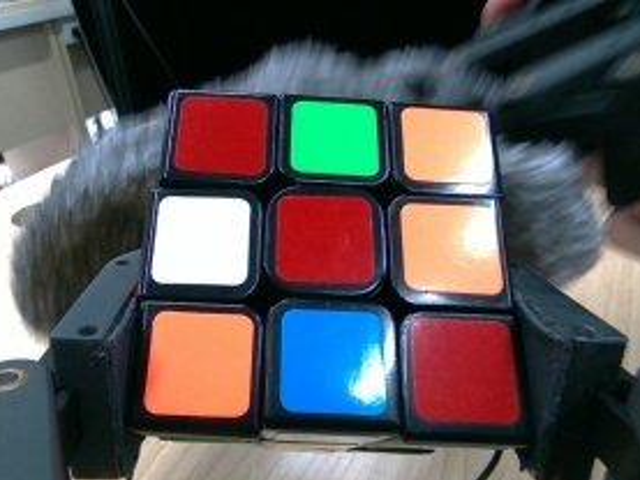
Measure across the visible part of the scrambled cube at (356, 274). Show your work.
Real size ≈ 6.3 cm
Endpoints: (145, 263), (507, 283)
Size in the image = sqrt((507 - 145)^2 + (283 - 263)^2) = 363 px
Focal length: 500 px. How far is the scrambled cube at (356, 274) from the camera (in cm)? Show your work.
Depth = focal length * real size / size in the image = 500 * 6.3 / 363 = 8.7 cm
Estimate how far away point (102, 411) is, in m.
0.074
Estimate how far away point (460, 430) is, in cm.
7.6
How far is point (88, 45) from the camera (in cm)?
141.5
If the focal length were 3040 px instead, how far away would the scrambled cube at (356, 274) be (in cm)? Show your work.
Depth = focal length * real size / size in the image = 3040 * 6.3 / 363 = 52.8 cm
